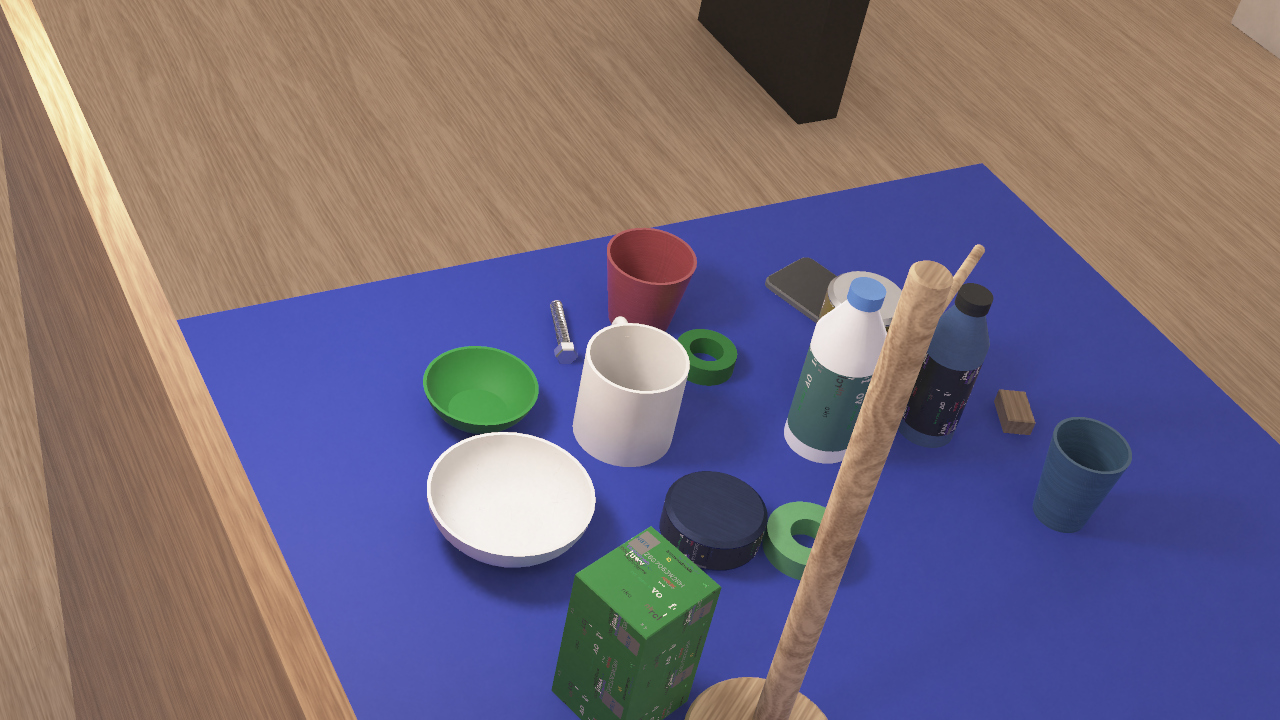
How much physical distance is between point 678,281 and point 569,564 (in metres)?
0.30

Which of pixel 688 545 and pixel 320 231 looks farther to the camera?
pixel 320 231

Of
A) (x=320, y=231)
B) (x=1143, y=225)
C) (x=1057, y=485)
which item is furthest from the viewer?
(x=1143, y=225)

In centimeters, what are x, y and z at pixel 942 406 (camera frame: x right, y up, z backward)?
(26.7, -4.1, -138.5)

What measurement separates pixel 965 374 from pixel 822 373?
13.4 centimetres

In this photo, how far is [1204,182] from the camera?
3165mm

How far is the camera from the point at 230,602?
2.537 ft

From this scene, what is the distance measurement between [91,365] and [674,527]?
0.47 metres

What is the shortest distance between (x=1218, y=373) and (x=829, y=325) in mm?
1624

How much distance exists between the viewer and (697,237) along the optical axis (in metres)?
1.60

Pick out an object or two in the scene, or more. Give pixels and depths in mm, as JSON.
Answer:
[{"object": "bottle", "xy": [837, 374], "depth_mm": 1314}, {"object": "cup", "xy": [649, 265], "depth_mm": 1488}]

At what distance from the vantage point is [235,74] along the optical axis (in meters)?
2.90

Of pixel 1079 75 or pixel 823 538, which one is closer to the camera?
pixel 823 538

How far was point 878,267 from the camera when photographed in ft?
5.29

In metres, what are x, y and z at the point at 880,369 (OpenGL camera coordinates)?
(0.136, -0.005, -0.889)

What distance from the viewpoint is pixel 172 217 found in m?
2.56

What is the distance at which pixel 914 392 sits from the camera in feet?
4.58

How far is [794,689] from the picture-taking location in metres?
1.08
